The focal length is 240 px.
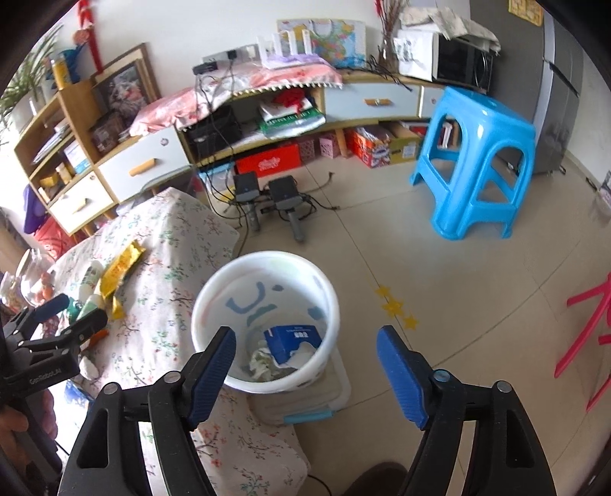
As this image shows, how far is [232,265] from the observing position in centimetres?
32.5

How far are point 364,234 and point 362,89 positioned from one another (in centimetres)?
60.5

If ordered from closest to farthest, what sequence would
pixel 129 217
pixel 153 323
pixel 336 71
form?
pixel 153 323 → pixel 129 217 → pixel 336 71

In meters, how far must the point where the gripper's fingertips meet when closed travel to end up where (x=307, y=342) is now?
0.290

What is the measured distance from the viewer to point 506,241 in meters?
0.669

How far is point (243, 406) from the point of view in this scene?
1.086 feet

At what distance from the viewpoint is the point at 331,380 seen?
39.4cm

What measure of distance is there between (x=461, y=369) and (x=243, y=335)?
0.532 m

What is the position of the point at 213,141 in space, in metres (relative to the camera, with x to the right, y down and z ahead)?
(-0.350, -0.475, 0.738)

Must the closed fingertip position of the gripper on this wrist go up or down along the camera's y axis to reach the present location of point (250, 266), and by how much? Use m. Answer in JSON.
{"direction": "up", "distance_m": 0.040}

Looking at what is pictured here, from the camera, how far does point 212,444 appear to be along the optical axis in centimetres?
18.6

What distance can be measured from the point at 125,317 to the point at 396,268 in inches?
26.39

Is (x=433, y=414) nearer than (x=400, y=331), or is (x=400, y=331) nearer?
(x=433, y=414)

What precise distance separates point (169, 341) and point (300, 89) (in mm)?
985

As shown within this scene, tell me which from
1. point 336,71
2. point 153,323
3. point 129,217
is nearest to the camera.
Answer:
point 153,323

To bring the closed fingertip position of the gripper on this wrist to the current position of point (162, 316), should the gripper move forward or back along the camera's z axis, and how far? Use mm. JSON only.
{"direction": "forward", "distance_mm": 150}

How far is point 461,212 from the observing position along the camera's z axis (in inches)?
24.83

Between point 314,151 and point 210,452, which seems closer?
point 210,452

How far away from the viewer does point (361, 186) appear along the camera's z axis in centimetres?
89.7

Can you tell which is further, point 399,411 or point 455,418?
point 399,411

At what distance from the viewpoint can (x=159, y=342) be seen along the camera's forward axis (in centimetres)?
25.6

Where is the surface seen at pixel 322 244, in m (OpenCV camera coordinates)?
(0.048, -0.076, 0.743)

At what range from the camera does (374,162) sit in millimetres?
943

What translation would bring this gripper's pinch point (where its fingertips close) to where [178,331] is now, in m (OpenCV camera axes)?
(-0.168, 0.045, 0.138)

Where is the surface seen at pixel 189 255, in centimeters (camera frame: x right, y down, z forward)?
(-21.1, -2.5, 38.6)

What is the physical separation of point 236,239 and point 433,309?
567 millimetres

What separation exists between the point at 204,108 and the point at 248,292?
0.694 metres
